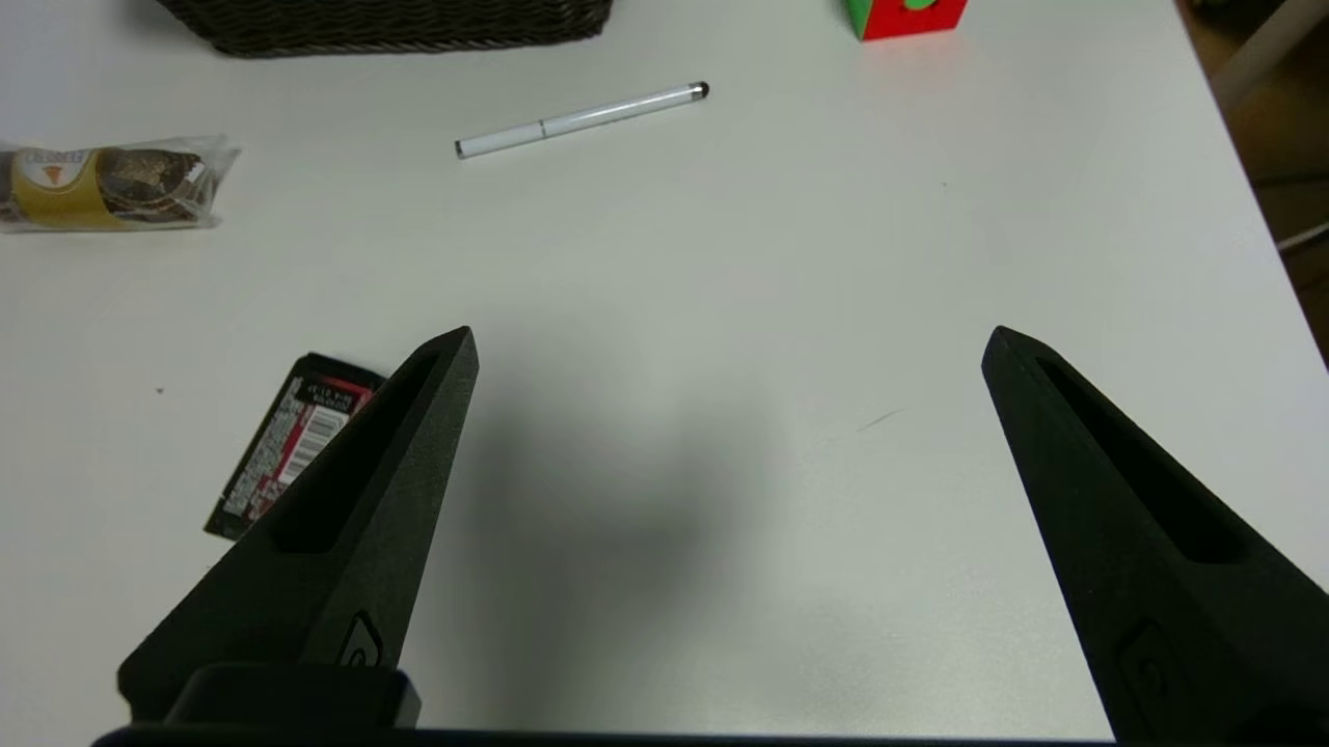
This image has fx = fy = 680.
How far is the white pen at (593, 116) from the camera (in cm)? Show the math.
True size ≈ 13.8 cm
Edges: (456, 150), (709, 88)
Size in the image = √((709 - 456)² + (150 - 88)²) = 260 px
Distance from the camera = focal length × true size / size in the image = 680 × 13.8 / 260 = 36.1 cm
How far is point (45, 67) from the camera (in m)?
0.383
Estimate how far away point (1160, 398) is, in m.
0.308
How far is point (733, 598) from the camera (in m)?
0.280
